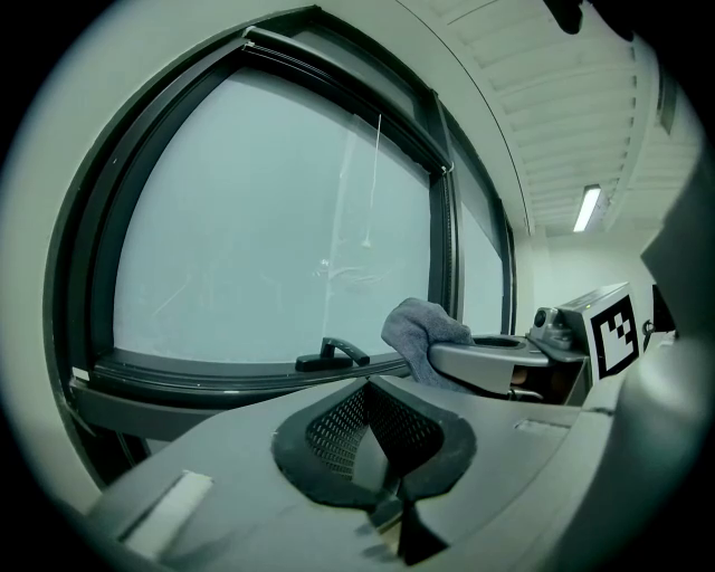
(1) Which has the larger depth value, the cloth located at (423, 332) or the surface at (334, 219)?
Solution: The surface at (334, 219) is deeper.
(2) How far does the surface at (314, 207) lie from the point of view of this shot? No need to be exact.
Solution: 34 centimetres or so.
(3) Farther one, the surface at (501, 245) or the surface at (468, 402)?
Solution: Farther: the surface at (501, 245)
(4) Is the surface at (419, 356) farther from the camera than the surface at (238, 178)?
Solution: No.
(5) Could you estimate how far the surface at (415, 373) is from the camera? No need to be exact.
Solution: Its depth is about 15 centimetres.
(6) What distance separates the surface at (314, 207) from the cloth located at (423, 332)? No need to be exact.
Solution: Approximately 32 centimetres.
